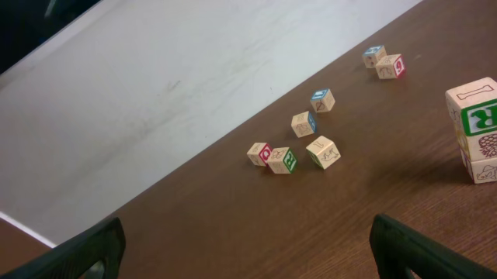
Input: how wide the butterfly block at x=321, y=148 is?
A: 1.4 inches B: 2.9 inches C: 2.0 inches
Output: A
